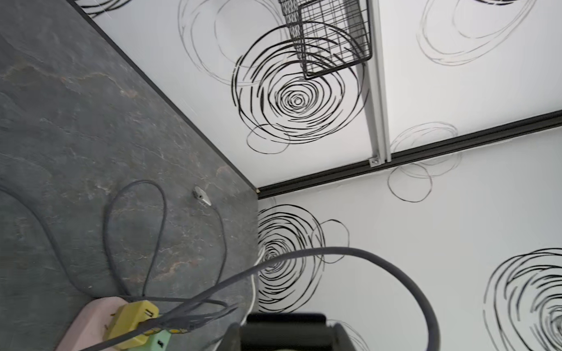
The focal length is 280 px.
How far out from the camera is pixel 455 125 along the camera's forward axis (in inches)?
29.11

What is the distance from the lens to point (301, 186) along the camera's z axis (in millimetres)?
908

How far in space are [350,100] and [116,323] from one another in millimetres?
589

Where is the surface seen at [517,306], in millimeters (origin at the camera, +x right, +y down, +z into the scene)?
(517, 269, 590)

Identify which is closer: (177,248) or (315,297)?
(177,248)

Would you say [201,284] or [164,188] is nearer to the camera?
[164,188]

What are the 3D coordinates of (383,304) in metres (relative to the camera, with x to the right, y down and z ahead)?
(0.259, 0.304, 0.685)

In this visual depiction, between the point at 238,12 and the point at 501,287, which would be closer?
the point at 238,12

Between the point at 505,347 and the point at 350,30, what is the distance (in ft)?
2.256

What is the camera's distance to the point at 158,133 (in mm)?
522

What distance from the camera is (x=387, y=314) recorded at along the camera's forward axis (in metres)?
0.673

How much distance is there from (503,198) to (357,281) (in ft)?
1.395

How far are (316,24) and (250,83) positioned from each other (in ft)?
0.591

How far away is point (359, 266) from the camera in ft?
2.455

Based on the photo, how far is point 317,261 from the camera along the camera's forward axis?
79.7 cm

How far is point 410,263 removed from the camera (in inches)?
27.79

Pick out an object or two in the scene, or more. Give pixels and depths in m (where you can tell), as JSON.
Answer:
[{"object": "green plug", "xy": [149, 348], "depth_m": 0.314}, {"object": "grey cable", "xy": [406, 282]}, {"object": "yellow plug", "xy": [134, 322], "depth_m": 0.304}]

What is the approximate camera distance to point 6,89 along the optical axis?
30.6cm
